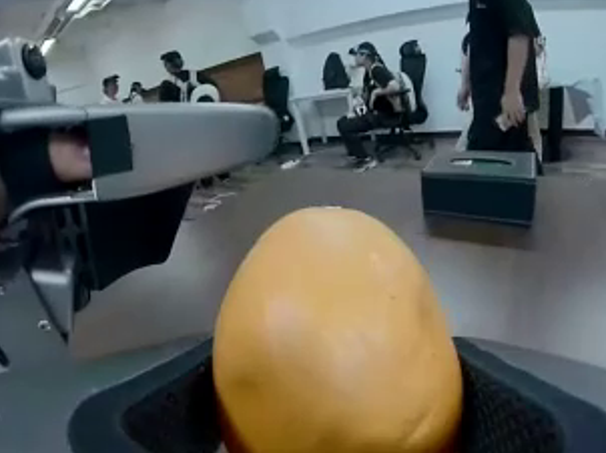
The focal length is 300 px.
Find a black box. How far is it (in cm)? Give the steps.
Position in the image: (464, 185)
Edges: (421, 185), (534, 189)
Span in pixels = √((534 − 421)² + (189 − 185)²) = 113 px
True span ≈ 19.8 cm
Distance = focal length × true span / span in pixels = 300 × 19.8 / 113 = 52.6 cm
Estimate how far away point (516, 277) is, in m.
0.401
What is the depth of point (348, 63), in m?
3.073
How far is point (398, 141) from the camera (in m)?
2.983
